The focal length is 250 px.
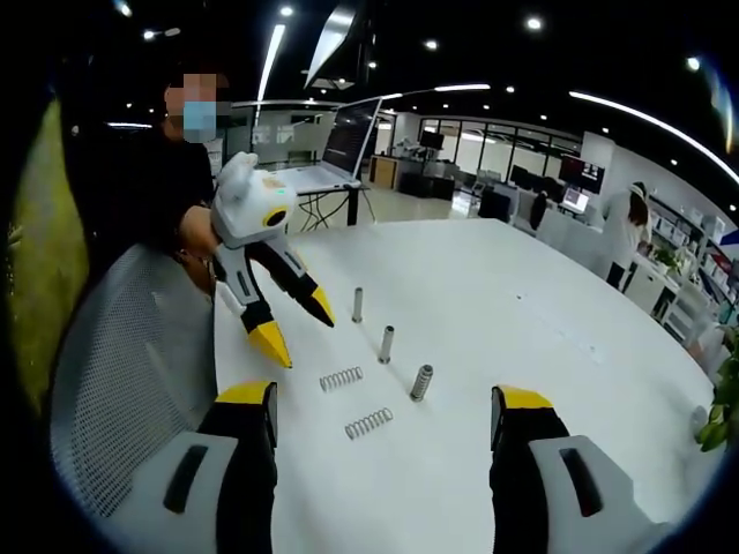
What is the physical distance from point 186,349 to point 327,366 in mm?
203

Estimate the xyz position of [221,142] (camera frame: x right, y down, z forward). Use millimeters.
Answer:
(-3863, -3405, 4325)

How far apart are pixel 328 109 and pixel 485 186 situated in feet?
13.388

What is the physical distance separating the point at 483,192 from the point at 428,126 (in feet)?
8.491

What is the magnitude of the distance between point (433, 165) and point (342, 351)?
17.714 ft

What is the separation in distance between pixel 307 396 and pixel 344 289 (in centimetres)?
23.3

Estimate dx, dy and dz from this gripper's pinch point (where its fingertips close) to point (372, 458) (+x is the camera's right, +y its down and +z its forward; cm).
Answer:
(-1.1, 11.5, 7.3)

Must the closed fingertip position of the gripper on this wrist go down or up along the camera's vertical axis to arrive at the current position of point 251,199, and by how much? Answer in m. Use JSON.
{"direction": "up", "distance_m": 0.134}

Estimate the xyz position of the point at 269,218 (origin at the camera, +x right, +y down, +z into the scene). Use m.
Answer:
(-0.102, -0.059, 0.205)

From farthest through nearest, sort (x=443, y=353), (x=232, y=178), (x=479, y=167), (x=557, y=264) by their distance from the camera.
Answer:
(x=479, y=167) → (x=557, y=264) → (x=443, y=353) → (x=232, y=178)

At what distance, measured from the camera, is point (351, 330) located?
14.17 inches

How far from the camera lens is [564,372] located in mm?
305

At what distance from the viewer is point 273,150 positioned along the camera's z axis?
4.714 metres

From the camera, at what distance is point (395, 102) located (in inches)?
195.89

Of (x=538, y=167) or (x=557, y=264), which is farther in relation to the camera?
(x=538, y=167)

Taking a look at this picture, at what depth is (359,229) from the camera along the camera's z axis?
2.391 feet

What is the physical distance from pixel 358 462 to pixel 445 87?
547.6cm

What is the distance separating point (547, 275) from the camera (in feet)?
2.060

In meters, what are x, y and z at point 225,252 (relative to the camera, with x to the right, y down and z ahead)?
(-0.146, -0.028, 0.199)

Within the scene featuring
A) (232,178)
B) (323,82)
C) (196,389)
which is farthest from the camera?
(323,82)

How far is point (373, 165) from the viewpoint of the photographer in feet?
16.482

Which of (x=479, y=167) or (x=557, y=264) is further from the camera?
(x=479, y=167)

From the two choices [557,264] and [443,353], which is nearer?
[443,353]

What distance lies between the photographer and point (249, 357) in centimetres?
28.6

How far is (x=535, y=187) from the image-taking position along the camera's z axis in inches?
158.15

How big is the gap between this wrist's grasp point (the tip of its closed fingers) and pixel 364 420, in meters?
0.144

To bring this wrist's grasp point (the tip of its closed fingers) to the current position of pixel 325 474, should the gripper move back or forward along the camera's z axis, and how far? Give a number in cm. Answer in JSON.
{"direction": "forward", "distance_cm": 5.1}
